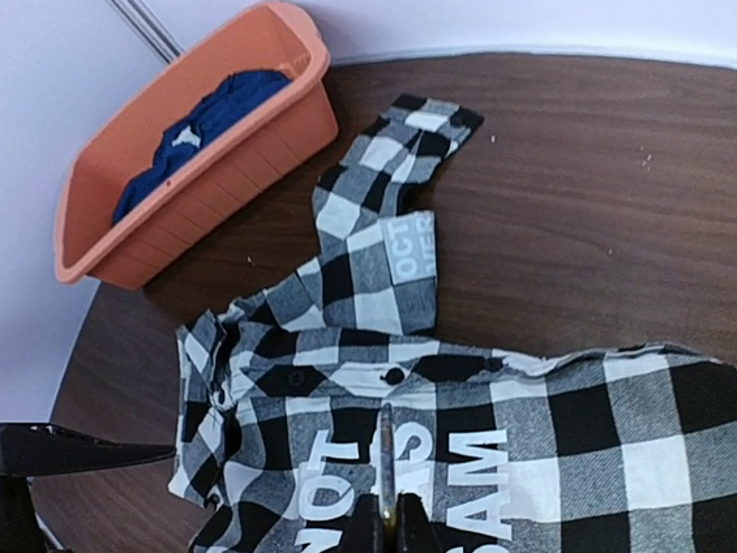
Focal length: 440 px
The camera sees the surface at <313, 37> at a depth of 15.5 inches.
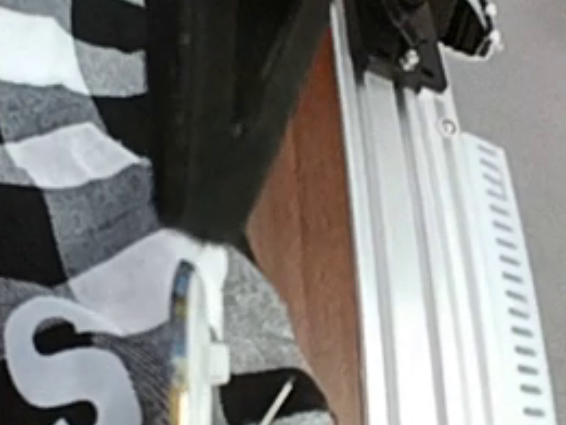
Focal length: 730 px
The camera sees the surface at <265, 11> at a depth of 4.3 inches.
